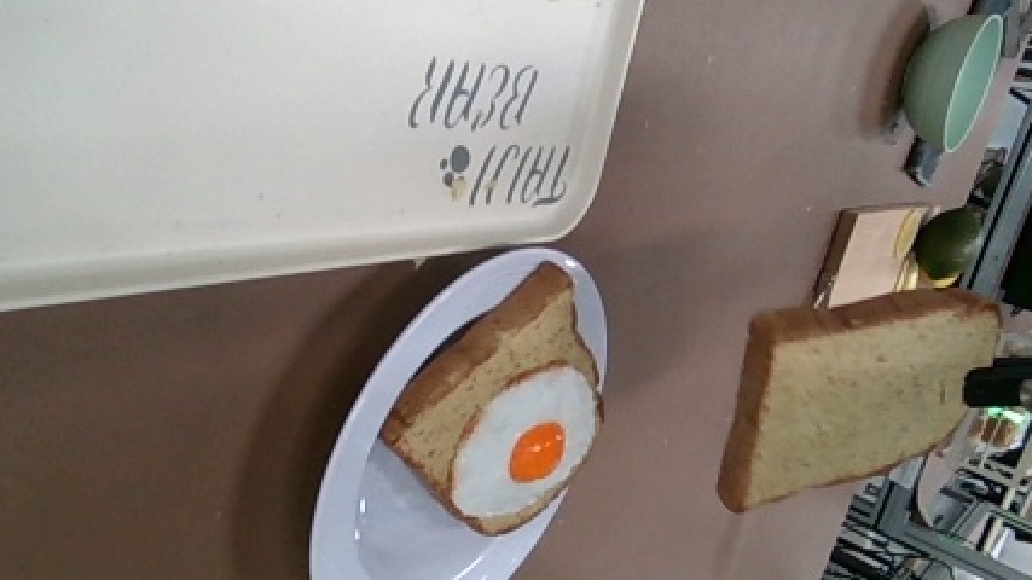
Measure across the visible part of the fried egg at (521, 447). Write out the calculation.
Actual size ≈ 9.4 cm
Edge pixels: (458, 511), (588, 381)
Size in the image = √((588 - 458)² + (511 - 381)²) = 184 px
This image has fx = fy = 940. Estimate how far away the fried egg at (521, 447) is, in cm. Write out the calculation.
Distance from the camera = focal length · actual size / size in the image = 940 · 9.4 / 184 = 48.0 cm
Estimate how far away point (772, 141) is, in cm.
70.3
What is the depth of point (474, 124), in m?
0.423
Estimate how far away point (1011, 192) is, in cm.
181.0
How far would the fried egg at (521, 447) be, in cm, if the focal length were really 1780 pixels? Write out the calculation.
Distance from the camera = focal length · actual size / size in the image = 1780 · 9.4 / 184 = 90.9 cm
